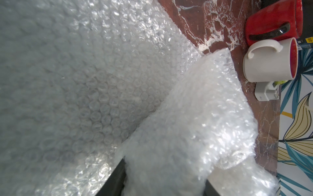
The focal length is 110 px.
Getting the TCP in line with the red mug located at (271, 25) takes 25.5 cm right and 11.2 cm up.
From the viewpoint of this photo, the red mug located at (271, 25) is 24.1 cm away.
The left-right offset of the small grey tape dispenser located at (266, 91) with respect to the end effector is 32.2 cm right.
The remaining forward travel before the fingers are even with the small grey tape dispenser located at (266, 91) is 22.9 cm.
